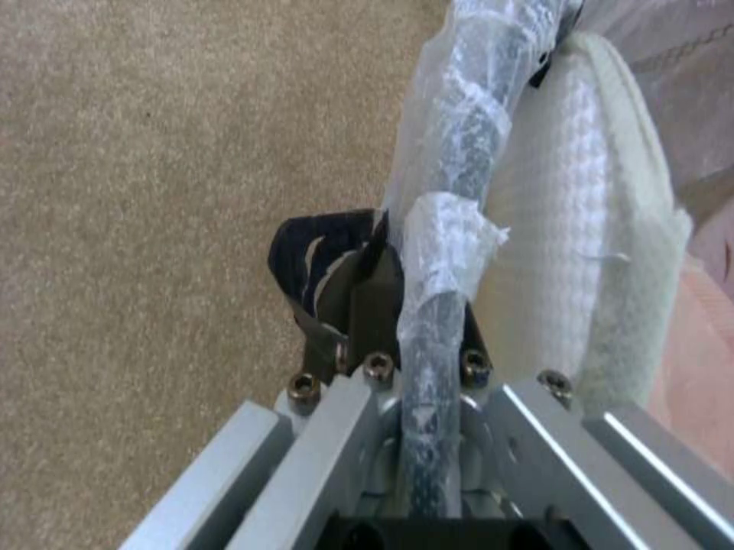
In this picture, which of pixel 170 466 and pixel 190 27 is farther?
pixel 190 27

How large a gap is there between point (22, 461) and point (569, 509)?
0.330 metres

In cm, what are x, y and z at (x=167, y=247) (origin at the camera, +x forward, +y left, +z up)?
(32.0, 17.0, 2.0)

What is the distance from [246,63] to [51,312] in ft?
0.824

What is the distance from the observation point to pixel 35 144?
304 millimetres

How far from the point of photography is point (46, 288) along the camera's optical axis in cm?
28.1

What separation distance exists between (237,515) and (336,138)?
37.8 centimetres

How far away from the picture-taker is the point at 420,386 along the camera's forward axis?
9.5 centimetres

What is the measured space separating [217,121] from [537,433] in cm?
37.1

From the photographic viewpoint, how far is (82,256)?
0.295 metres

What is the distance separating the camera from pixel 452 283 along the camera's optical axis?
10.1 centimetres

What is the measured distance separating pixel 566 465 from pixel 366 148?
1.258ft

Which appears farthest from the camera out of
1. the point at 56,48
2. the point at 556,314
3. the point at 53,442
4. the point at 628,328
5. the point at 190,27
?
the point at 190,27

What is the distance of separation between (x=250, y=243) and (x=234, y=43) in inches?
6.94

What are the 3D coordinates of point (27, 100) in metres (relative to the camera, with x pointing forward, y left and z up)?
(0.310, 0.282, 0.111)

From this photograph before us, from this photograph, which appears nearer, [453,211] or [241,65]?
[453,211]

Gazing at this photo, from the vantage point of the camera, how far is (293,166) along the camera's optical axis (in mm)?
386

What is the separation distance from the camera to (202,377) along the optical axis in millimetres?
303

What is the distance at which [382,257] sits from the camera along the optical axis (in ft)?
0.476

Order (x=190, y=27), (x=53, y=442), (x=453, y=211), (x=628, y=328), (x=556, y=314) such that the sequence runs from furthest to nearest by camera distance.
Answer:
(x=190, y=27) > (x=53, y=442) > (x=556, y=314) > (x=628, y=328) > (x=453, y=211)

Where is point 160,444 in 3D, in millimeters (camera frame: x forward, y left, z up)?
(281, 155, -95)

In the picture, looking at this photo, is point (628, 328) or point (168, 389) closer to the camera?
point (628, 328)

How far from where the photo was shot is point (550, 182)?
150mm
